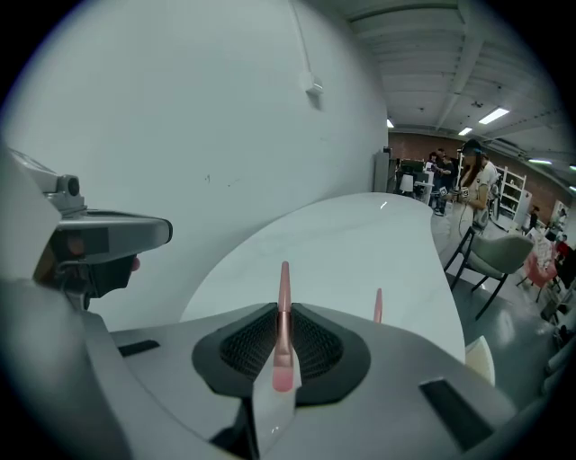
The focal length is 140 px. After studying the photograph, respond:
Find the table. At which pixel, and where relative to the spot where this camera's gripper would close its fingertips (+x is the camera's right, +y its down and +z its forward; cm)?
(360, 234), offset (23.8, -5.9, 28.4)

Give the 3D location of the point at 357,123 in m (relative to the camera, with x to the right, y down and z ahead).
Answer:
(0.547, -0.856, 0.791)

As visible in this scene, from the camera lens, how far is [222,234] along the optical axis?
425 mm

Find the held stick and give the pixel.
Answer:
[283,305]

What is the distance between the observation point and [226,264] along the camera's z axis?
0.345m

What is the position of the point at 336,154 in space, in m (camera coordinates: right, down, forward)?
(0.298, -0.486, 0.710)

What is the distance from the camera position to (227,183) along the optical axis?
1.268 feet

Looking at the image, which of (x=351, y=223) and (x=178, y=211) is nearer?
(x=178, y=211)

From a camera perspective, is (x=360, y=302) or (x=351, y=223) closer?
(x=360, y=302)

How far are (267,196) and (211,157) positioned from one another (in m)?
0.234

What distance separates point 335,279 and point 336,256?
0.074m

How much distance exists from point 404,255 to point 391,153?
1.734 m

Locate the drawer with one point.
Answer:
[477,359]

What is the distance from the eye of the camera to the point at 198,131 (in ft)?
0.915

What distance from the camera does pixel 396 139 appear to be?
10.938 ft

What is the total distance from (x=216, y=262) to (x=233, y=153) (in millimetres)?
361

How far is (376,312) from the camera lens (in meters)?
0.184

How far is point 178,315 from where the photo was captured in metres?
0.367

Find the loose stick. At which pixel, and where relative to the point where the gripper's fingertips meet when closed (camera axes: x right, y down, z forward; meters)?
[377,305], offset (0.164, 0.067, 0.086)

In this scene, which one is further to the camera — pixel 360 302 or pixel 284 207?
pixel 284 207

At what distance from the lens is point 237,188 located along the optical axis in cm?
41.2
